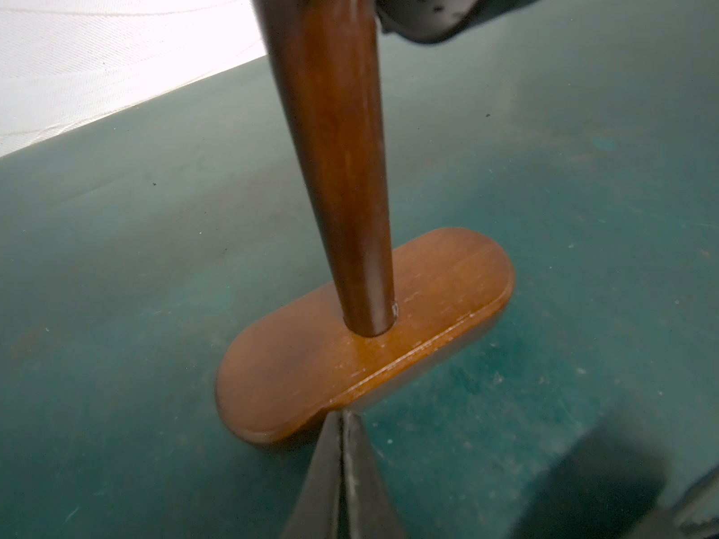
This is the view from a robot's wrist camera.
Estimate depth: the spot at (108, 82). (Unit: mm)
309 mm.
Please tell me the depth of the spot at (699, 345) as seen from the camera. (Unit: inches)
It's roughly 4.4 in from the lens.
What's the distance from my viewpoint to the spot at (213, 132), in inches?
10.1 in.
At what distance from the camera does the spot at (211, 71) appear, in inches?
Looks like 14.1 in.
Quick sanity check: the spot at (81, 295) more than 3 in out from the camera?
Yes.
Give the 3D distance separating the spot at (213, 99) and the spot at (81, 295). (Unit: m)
Close to 0.226 m.
